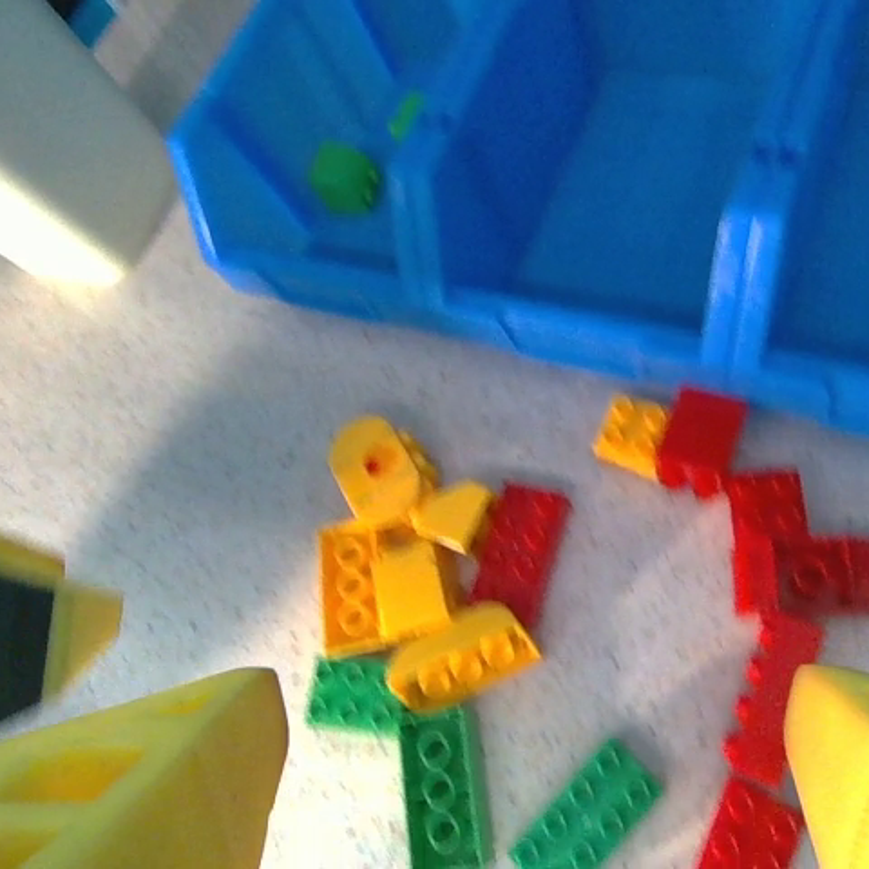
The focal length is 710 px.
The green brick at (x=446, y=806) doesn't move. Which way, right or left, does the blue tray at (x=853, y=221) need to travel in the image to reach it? left
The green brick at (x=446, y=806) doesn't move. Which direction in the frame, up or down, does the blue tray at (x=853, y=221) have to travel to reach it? down
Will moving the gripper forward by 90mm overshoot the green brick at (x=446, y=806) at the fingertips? Nope
